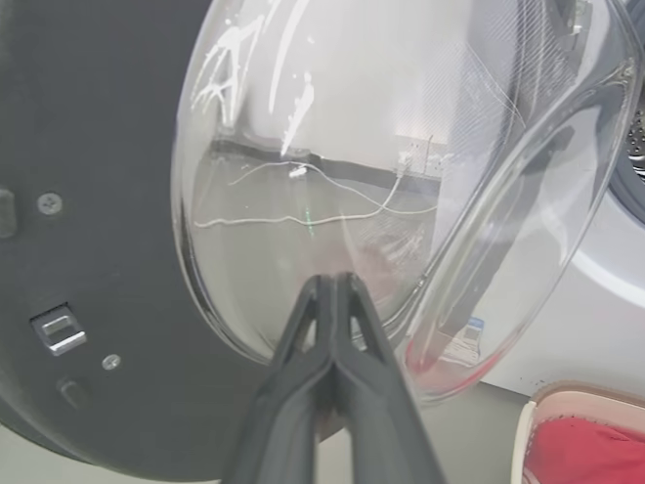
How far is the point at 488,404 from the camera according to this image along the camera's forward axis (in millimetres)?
694

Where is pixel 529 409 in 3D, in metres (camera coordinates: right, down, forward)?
(0.226, 0.184, 0.509)

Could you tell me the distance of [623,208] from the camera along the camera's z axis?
496 mm

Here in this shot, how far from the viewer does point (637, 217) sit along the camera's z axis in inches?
19.51

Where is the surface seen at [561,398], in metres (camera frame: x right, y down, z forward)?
(0.281, 0.185, 0.543)

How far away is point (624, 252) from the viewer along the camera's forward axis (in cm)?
51.8

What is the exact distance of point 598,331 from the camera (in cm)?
56.5

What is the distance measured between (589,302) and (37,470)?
0.76 metres

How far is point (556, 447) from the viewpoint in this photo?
0.53 metres

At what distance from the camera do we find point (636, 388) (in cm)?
58.2

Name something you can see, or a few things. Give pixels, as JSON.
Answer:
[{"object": "latch", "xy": [59, 329]}]

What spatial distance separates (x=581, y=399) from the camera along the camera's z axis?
0.54m
